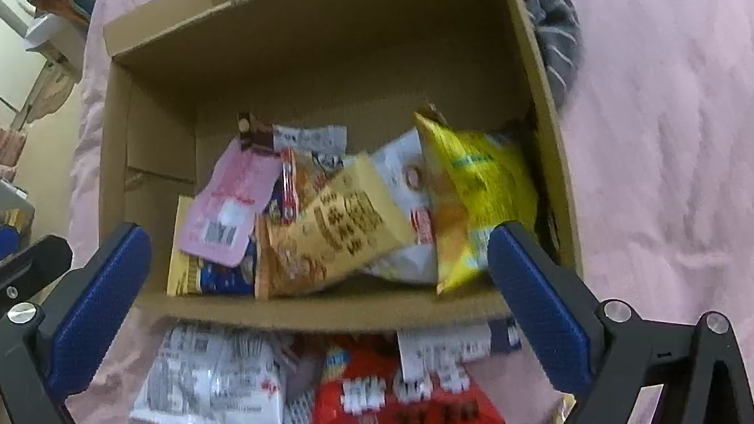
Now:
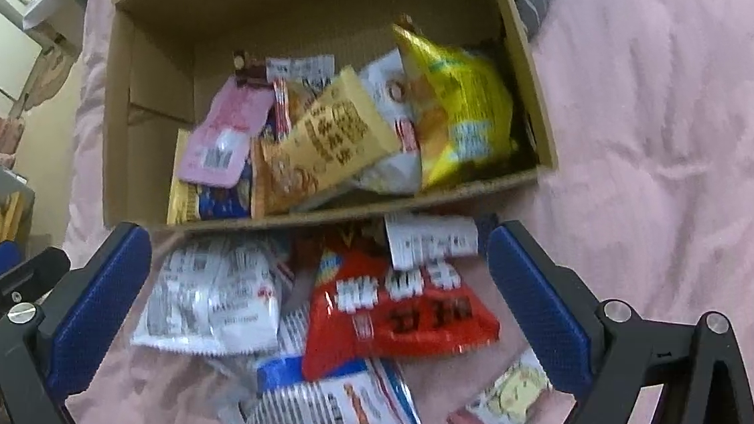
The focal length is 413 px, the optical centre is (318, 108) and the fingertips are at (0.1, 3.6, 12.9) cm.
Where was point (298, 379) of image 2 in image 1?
out of view
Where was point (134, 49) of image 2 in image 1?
[131, 106]
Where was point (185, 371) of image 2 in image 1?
out of view
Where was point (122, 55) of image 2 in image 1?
[119, 112]
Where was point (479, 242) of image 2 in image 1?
[492, 344]
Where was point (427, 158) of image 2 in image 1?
[444, 257]
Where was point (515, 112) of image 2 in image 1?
[539, 207]
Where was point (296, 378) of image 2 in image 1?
out of view
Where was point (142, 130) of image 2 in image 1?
[139, 195]
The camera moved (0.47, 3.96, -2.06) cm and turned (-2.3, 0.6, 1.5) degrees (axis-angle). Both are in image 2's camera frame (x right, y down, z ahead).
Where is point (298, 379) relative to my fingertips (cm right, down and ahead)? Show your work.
In image 1: out of view, so can't triangulate
Depth by eye ~ 17.8 cm
Right of the camera ~ -1.1 cm
Down from the camera ~ 13.9 cm
From the fingertips = (right, down, depth) - fingertips = (-1.1, 13.9, 17.8) - (0.1, 3.6, 12.9) = (-1.2, 10.3, 4.9) cm
Between the fingers? no
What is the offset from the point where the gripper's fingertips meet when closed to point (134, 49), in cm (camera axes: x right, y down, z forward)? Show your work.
In image 1: (131, 106)
Lens distortion: too large to triangulate
Depth by eye ~ 31.4 cm
Right of the camera ~ -15.2 cm
Down from the camera ~ -4.8 cm
From the fingertips = (right, down, depth) - fingertips = (-15.2, -4.8, 31.4) - (0.1, 3.6, 12.9) = (-15.3, -8.4, 18.5) cm
Between the fingers? no
